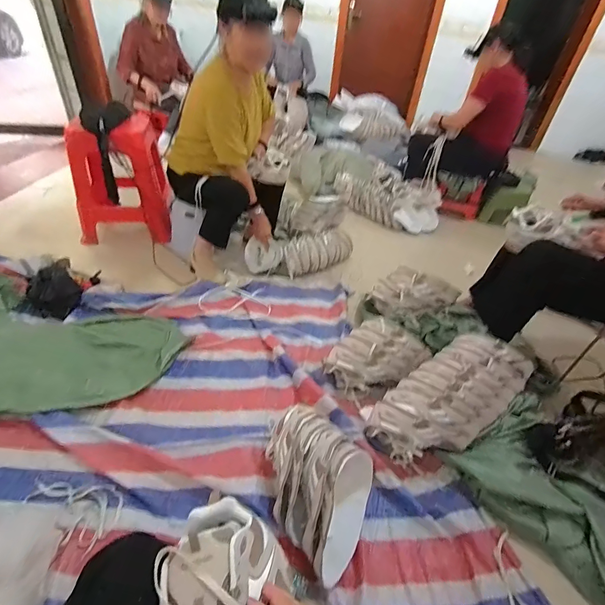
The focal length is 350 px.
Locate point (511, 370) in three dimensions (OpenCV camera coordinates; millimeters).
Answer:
(639, 208, 1060)

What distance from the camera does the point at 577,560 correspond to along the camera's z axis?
0.72 m

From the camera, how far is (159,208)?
5.086 feet

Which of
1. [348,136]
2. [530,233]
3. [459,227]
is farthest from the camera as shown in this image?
[348,136]

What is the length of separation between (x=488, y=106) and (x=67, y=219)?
7.406ft

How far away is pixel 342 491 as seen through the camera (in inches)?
31.70

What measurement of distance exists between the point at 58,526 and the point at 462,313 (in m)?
1.26

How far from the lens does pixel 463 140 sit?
1936mm

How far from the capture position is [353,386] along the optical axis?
1045 mm

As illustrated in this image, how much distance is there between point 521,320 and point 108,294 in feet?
4.46

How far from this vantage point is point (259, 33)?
111.4cm

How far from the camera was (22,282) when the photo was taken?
1216 millimetres

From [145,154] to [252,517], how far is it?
4.830 feet

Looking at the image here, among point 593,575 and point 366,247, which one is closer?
point 593,575

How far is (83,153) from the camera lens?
1405 mm

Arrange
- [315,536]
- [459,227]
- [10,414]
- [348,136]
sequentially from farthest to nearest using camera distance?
[348,136], [459,227], [10,414], [315,536]

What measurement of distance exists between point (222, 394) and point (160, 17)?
2250 millimetres

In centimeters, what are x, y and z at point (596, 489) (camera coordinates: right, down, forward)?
(73.4, 46.7, 86.7)

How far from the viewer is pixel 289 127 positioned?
2.58 meters

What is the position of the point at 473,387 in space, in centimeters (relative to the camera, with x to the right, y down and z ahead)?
(47.3, 23.7, 96.0)

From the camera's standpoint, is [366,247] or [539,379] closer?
[539,379]

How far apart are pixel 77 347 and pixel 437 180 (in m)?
1.96

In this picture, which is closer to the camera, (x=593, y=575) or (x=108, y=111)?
(x=593, y=575)
